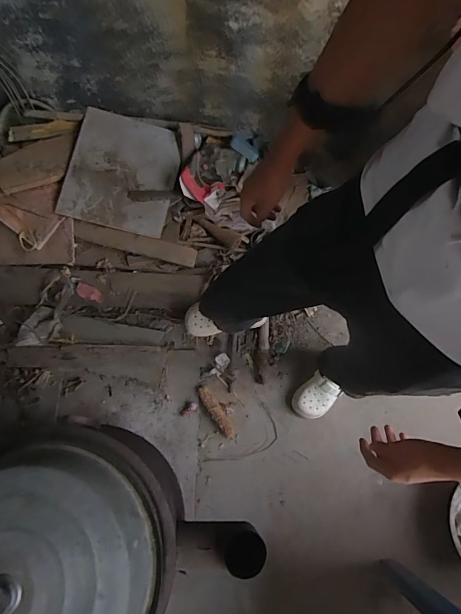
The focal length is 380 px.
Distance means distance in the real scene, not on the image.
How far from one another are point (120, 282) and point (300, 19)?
96.8 centimetres

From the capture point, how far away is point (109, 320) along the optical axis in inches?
53.79

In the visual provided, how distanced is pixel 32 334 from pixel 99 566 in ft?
2.873

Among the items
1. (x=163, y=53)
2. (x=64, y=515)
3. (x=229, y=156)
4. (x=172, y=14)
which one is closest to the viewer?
(x=64, y=515)

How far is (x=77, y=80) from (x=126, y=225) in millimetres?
503

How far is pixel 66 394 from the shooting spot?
1.311 m

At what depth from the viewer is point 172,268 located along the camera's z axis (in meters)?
1.386

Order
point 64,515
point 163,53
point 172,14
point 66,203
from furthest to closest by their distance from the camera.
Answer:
point 66,203 > point 163,53 > point 172,14 > point 64,515

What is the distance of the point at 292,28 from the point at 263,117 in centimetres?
35.1

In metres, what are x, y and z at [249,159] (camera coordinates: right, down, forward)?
(0.074, -0.585, 1.524)

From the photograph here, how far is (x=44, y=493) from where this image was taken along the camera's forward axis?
0.660 metres

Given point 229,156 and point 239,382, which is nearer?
point 239,382

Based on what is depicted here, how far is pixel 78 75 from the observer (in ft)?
4.187

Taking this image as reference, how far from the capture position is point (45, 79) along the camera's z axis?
129.1 centimetres

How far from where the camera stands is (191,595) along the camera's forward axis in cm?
116.5

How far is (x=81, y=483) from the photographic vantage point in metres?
0.683

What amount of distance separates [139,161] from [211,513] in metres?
1.225

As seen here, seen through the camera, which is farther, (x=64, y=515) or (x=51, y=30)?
(x=51, y=30)

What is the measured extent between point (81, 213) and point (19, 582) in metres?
1.061

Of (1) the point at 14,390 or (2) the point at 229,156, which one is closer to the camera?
(1) the point at 14,390

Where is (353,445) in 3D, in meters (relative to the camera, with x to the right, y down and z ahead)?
(0.404, 0.457, 1.265)

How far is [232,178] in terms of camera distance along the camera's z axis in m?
1.499

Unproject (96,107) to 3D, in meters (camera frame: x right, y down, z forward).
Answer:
(-0.487, -0.727, 1.398)
